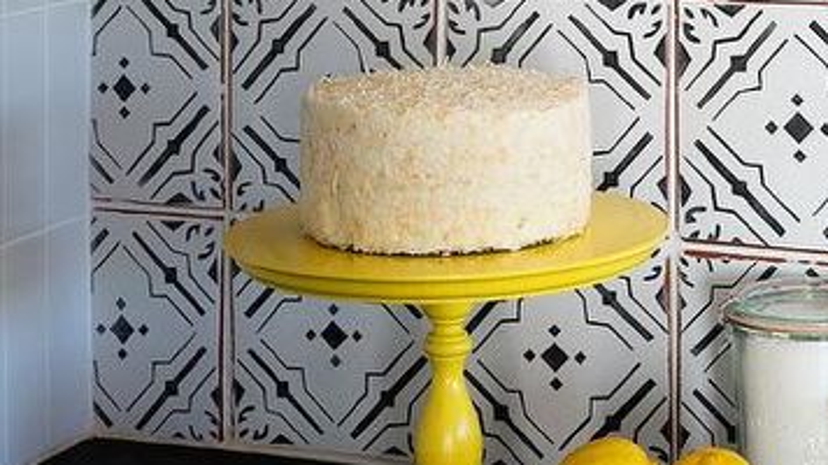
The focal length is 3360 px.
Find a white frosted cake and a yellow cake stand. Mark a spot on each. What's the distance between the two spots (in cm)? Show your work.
White frosted cake: pixel (445, 161), depth ≈ 199.6 cm
Yellow cake stand: pixel (450, 412), depth ≈ 208.4 cm
Offset in the image plane ≈ 16.3 cm
Depth offset = 208.4 - 199.6 = 8.8 cm
Total distance = sqrt(offset in the image plane^2 + depth offset^2) = sqrt(16.3^2 + 8.8^2) = 18.5 cm
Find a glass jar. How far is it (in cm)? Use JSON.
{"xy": [810, 405], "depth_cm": 209.1}
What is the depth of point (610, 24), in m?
2.245
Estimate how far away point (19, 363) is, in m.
2.326
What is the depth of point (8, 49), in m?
2.295
